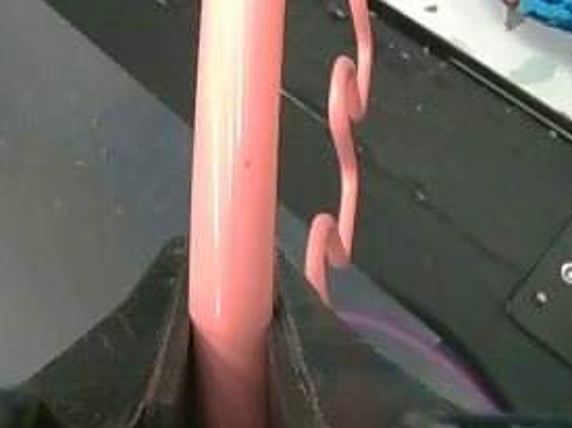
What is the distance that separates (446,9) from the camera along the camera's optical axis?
1.297 feet

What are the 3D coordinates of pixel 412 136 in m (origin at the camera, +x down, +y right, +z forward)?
(-0.039, 0.062, 0.407)

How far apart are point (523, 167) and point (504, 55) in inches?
2.09

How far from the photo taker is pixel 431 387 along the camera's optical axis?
1.354ft

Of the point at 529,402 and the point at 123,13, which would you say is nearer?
the point at 529,402

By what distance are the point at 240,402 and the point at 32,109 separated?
472 mm

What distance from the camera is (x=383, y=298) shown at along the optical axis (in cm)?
42.1

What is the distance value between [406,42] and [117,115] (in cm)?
18.8

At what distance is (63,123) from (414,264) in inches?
9.69

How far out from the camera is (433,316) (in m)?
0.41

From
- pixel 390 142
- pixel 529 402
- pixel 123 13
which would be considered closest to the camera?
pixel 529 402

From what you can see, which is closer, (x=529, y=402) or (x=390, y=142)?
(x=529, y=402)

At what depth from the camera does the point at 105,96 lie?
19.62 inches

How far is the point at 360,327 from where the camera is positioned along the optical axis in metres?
0.43

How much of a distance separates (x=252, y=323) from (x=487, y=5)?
32.3 centimetres

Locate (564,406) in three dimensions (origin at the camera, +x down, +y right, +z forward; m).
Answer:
(0.008, 0.011, 0.035)

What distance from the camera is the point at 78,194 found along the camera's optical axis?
517mm

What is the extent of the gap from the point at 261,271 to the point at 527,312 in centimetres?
30.2

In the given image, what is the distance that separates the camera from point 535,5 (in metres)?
0.35

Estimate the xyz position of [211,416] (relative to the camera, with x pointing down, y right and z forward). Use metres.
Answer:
(0.023, -0.009, 0.095)

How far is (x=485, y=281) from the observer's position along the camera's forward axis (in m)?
0.40

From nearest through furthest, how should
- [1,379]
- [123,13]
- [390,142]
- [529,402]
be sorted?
1. [529,402]
2. [390,142]
3. [123,13]
4. [1,379]

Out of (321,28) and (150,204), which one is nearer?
(321,28)
